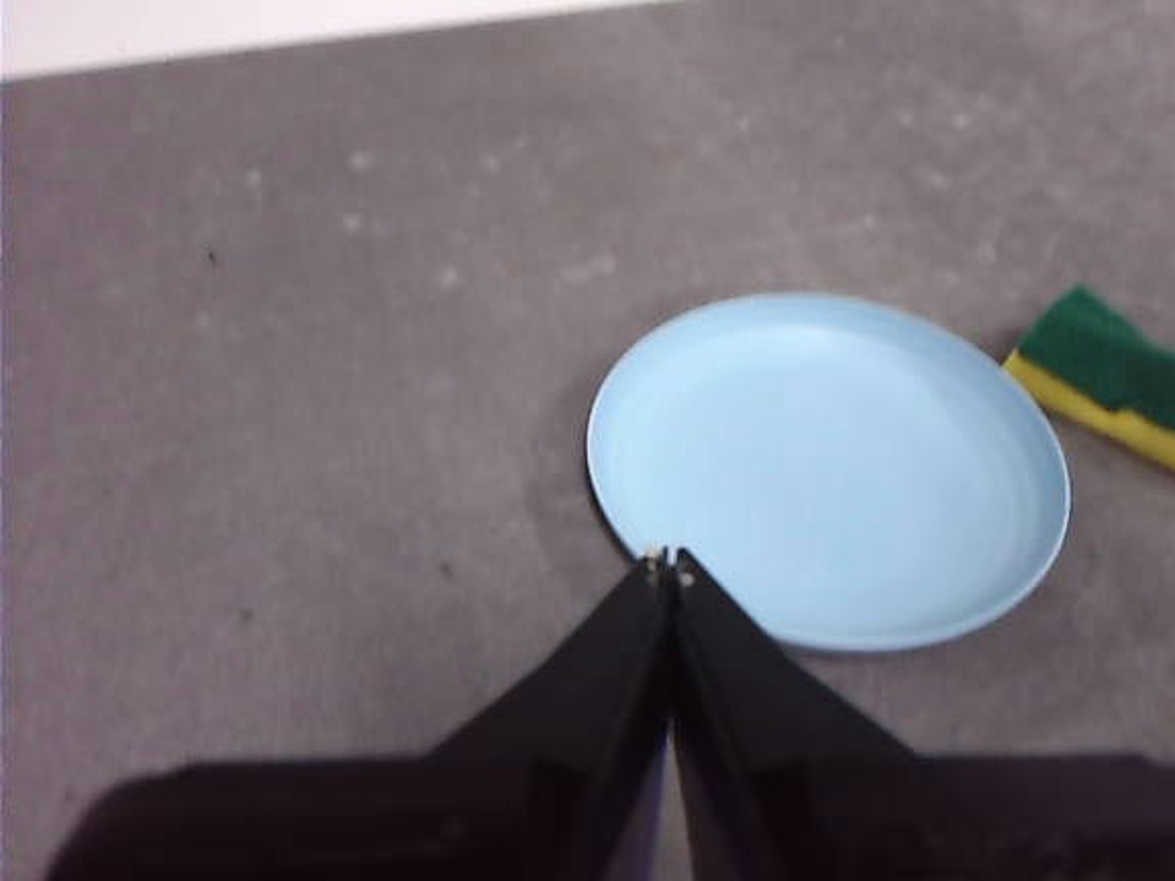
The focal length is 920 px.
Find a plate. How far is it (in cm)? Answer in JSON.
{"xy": [863, 478], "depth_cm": 41.4}
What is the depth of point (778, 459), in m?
0.42
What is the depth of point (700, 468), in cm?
41.2
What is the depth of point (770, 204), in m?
0.58
